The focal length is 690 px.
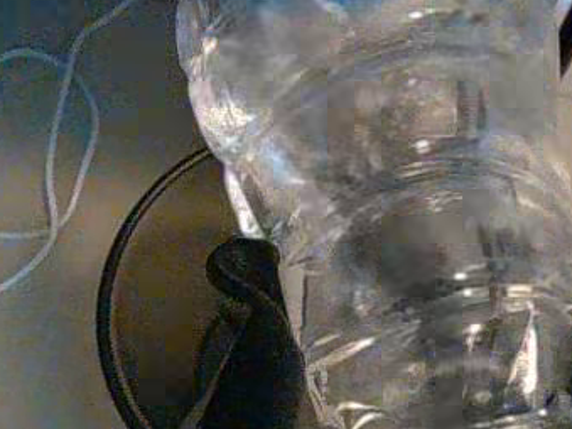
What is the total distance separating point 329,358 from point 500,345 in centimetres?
2.2

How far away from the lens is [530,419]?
7.7 centimetres

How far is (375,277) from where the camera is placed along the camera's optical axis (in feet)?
0.274

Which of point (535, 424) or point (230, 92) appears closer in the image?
point (535, 424)

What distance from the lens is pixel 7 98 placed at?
79.9 centimetres

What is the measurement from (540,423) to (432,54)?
5.1 cm

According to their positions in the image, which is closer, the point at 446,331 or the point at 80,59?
the point at 446,331

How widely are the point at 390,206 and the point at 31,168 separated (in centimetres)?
73.6

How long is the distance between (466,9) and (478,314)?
4.7 cm

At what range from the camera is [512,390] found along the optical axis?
7.7cm

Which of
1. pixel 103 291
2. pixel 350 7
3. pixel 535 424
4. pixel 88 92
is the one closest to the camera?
pixel 535 424

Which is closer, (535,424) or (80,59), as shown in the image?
(535,424)

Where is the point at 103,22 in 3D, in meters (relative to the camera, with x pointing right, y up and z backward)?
(-0.202, 0.215, -0.832)

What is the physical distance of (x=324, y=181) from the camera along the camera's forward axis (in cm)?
9.3

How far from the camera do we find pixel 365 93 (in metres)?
0.093

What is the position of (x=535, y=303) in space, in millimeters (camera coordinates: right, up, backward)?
(30, -11, -78)

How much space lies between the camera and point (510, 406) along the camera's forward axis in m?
0.077

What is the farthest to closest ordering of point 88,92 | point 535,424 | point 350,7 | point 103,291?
point 88,92, point 103,291, point 350,7, point 535,424

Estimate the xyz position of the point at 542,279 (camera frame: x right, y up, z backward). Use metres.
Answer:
(0.031, -0.008, -0.079)

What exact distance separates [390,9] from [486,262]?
0.131ft

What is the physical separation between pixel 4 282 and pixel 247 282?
68.4 cm

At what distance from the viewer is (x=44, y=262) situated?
72.5 cm

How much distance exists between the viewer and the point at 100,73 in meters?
0.807
